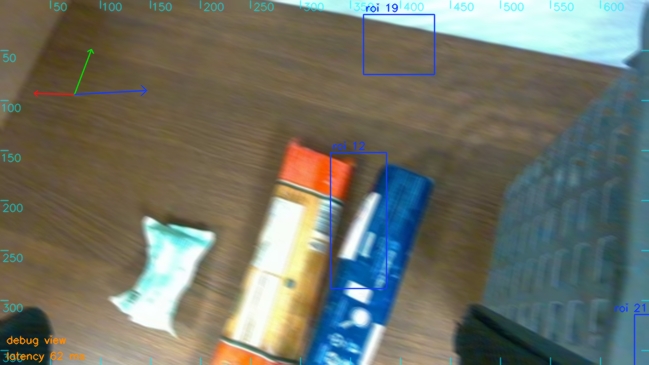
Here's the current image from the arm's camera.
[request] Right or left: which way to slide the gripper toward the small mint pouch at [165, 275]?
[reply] left
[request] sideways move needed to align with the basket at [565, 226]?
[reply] 0.198 m to the right
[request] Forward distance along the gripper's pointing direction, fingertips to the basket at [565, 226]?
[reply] 0.153 m
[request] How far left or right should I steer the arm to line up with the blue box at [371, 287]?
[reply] 0.099 m to the right
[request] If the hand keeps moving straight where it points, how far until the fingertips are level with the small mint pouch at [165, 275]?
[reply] 0.280 m
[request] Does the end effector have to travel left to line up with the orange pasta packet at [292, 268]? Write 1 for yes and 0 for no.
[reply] 0
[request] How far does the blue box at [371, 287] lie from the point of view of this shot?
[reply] 0.379 m
